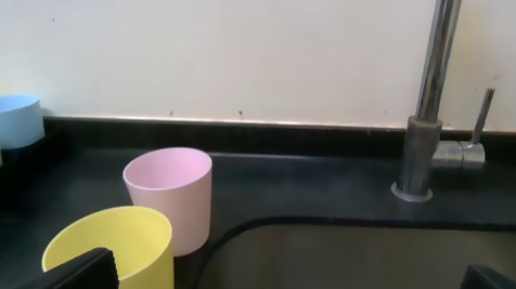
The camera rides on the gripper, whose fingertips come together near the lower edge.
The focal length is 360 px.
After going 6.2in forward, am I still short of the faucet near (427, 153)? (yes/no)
Yes.
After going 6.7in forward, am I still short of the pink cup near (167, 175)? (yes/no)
Yes.
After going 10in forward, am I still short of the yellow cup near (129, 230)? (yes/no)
No.
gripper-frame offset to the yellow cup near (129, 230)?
Left 121mm; down 102mm; forward 134mm.
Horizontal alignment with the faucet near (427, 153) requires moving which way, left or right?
Right.
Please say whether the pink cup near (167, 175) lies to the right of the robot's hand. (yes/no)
No.
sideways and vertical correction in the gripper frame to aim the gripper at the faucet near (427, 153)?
Right 149mm; down 111mm.
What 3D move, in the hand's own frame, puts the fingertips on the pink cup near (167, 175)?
Left 122mm; down 110mm; forward 223mm.
